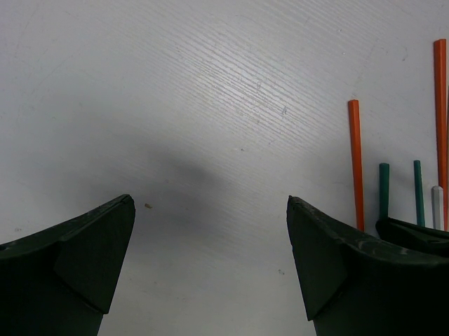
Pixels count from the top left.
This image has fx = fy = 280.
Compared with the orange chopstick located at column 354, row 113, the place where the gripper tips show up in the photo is lower.
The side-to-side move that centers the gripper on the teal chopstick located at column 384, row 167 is 16.5 cm to the right.
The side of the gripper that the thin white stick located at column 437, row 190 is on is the right.
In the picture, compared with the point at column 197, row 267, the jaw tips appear higher.
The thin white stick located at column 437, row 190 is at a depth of 27.4 cm.
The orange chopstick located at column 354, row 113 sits 17.9 cm from the gripper's fingertips.
